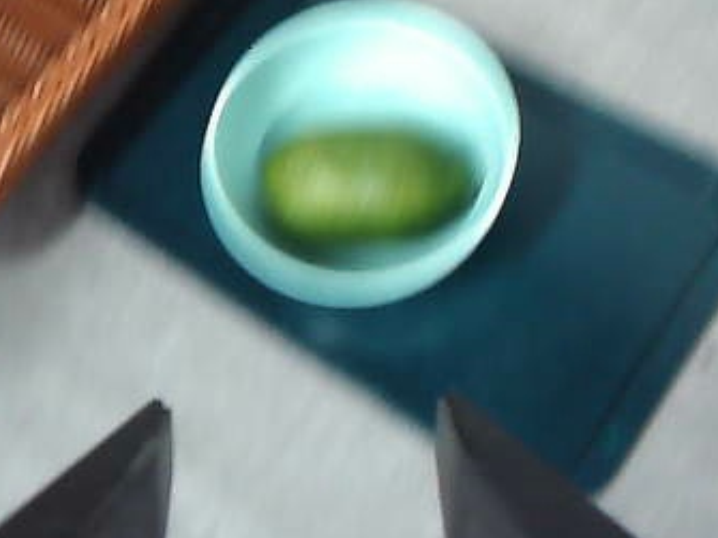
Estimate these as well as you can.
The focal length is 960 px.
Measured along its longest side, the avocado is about 8.4 centimetres.
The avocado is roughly 4.5 centimetres across.
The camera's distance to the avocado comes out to 36.6 centimetres.
